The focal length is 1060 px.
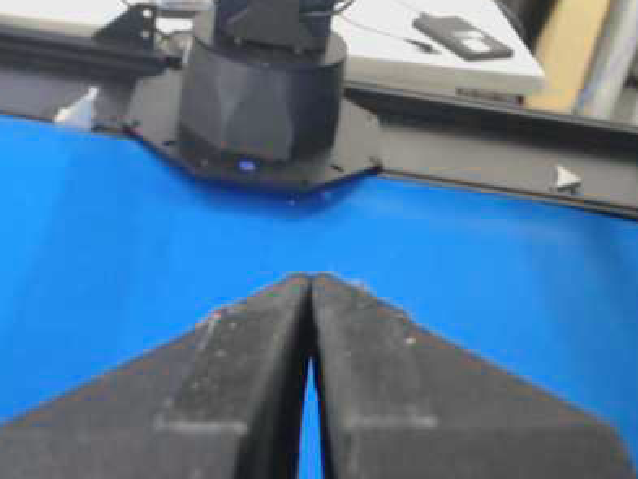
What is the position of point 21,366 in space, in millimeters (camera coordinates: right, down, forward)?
(-156, 67, 554)

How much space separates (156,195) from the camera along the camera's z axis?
2.425 feet

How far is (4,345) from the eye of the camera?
0.57m

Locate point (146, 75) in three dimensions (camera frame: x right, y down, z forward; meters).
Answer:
(-0.148, -0.141, 0.913)

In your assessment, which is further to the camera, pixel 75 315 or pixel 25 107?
pixel 25 107

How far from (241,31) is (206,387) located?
0.64 meters

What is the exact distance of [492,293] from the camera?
0.71m

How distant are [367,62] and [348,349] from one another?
108.9 cm

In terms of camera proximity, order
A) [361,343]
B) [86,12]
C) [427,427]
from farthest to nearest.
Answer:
1. [86,12]
2. [361,343]
3. [427,427]

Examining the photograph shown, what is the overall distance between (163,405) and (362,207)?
680 millimetres

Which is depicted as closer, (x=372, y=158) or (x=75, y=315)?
(x=75, y=315)

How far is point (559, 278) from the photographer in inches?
29.20

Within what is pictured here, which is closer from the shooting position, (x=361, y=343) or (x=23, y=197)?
(x=361, y=343)

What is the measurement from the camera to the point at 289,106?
74.5 centimetres

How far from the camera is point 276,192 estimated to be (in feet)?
2.47

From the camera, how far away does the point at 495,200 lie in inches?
32.64

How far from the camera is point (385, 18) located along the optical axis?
1.30m

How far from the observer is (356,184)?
31.78 inches

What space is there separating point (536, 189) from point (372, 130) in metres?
0.14

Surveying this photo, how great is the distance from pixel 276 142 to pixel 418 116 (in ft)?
0.82

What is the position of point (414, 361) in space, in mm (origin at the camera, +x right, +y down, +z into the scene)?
(10, 13, 113)

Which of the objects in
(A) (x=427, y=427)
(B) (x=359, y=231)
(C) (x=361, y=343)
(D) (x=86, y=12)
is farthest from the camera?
(D) (x=86, y=12)

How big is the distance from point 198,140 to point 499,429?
2.280ft
